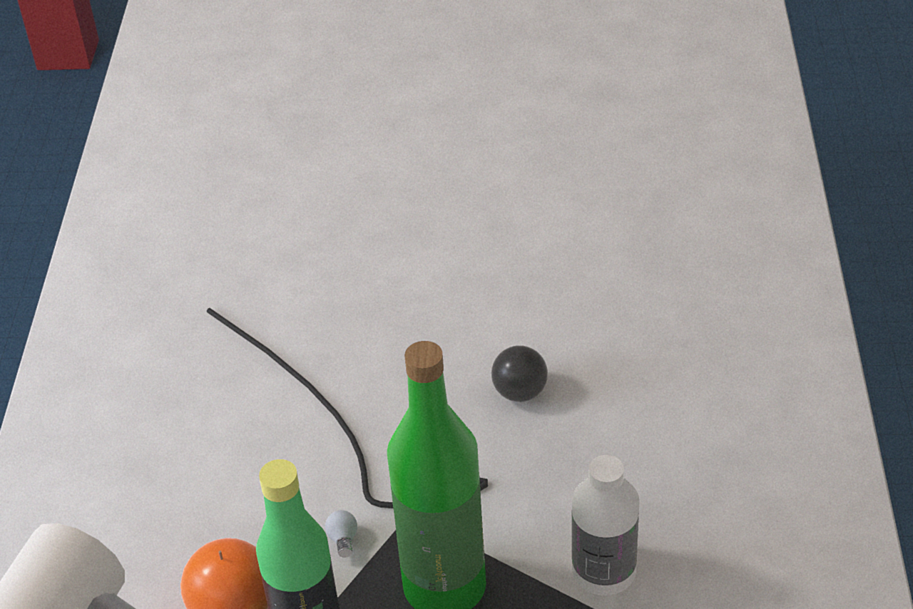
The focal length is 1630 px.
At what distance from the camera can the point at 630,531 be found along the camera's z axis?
4.658 ft

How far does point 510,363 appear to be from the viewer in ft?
5.284

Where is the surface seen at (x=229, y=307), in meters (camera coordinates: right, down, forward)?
(-0.246, 0.003, 1.765)

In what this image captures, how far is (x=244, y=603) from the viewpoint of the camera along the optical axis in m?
1.418

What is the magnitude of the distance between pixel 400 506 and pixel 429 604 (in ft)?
0.414

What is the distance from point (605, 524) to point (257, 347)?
19.11 inches

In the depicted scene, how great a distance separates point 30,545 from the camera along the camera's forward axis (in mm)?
865

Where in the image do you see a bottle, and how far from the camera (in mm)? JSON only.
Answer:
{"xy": [292, 545], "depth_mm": 1323}

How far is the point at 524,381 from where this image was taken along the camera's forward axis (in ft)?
5.274

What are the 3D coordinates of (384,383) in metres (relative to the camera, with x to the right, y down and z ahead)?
(-0.074, 0.081, 1.673)

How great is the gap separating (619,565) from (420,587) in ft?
0.581

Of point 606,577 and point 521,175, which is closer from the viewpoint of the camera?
point 606,577

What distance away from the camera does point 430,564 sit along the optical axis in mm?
1408

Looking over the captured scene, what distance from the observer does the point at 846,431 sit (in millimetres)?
1596

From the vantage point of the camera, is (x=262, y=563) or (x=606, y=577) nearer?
(x=262, y=563)

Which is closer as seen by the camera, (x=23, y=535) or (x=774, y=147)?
(x=23, y=535)

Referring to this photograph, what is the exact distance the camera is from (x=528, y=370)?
160.7 cm

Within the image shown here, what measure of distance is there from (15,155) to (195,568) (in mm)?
1912
